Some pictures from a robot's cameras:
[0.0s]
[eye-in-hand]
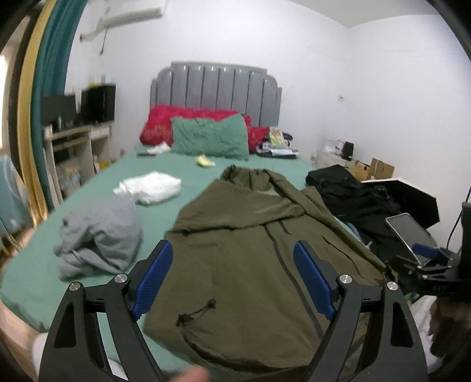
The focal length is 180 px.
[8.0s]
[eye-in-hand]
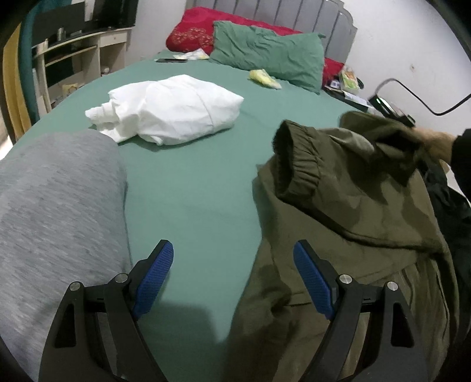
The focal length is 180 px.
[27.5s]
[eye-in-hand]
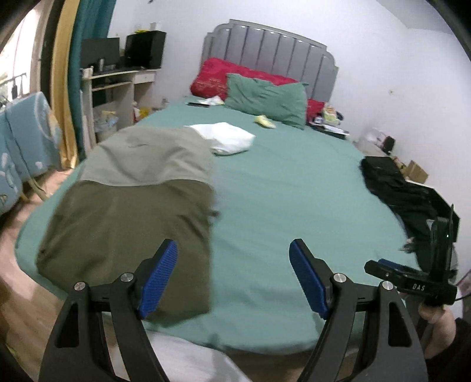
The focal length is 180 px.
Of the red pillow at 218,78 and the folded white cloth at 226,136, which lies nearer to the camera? the folded white cloth
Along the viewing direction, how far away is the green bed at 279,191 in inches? around 20.7 inches
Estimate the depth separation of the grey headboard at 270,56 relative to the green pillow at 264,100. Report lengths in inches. around 11.0 inches
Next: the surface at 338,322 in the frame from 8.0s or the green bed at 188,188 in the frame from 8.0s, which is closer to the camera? the surface at 338,322 in the frame from 8.0s
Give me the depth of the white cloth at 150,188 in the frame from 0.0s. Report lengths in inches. around 25.6 inches
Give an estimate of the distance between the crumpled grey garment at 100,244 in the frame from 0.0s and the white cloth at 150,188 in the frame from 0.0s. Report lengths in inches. around 14.3 inches
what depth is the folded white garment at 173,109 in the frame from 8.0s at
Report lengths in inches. around 9.4 inches
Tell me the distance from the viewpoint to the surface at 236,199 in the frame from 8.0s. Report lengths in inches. around 8.8 inches
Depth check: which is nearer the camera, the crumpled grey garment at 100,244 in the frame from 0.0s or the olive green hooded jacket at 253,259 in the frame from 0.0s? the crumpled grey garment
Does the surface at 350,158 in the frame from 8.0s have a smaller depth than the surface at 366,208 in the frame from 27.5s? yep
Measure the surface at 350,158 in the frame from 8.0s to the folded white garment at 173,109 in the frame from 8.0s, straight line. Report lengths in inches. around 10.5 inches
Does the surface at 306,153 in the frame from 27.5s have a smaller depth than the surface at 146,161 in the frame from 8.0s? nope
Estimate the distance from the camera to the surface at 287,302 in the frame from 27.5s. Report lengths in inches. around 10.3 inches
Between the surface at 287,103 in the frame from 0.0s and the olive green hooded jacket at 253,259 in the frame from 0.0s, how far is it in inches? around 83.1 inches
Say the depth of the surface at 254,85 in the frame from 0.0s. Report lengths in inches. around 70.9 inches
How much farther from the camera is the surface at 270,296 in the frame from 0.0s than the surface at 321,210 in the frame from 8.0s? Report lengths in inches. 5.3 inches
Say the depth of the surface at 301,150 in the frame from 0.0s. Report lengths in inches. around 91.1 inches
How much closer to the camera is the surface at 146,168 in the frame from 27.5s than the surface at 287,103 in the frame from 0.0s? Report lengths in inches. 67.1 inches
